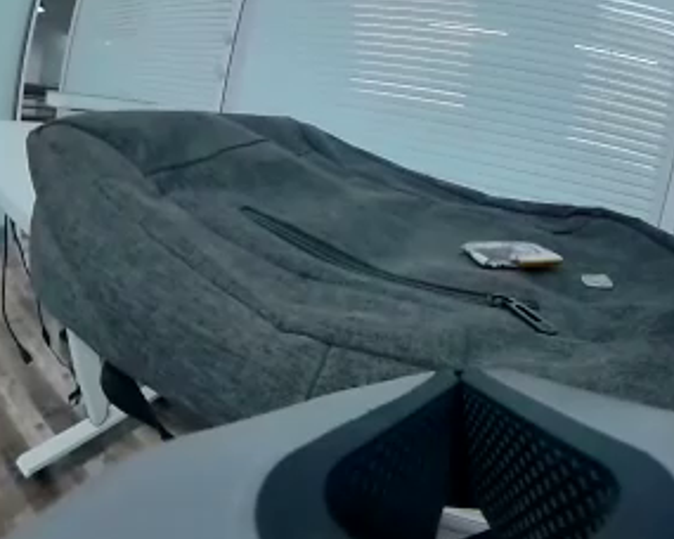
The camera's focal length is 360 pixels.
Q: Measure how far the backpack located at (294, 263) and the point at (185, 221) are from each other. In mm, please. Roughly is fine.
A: That's roughly 51 mm.
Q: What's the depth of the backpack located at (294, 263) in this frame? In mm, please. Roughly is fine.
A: It's about 166 mm away.
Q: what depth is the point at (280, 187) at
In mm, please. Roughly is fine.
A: Estimated at 229 mm.
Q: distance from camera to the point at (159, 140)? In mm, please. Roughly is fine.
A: The depth is 190 mm.
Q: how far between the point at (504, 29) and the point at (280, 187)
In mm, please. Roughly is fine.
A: Roughly 650 mm in a straight line.
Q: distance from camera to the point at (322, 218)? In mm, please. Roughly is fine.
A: It's roughly 218 mm from the lens.
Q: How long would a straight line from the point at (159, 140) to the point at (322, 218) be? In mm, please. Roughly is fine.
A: 101 mm
